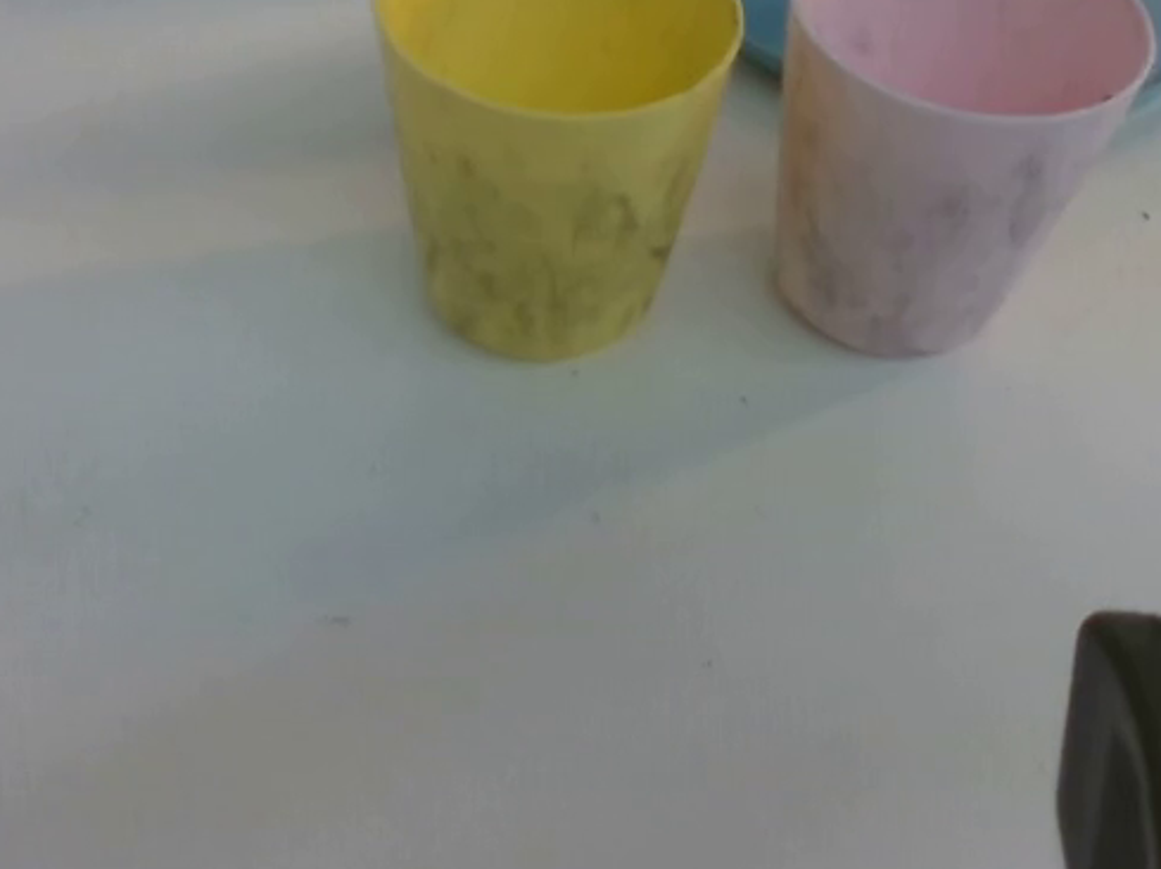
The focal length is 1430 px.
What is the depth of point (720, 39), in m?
0.305
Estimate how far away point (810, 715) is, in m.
0.295
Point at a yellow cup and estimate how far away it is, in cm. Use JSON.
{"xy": [561, 36], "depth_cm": 33.7}
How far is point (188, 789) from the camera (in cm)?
26.5
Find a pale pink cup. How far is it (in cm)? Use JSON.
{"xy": [967, 55], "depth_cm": 34.1}
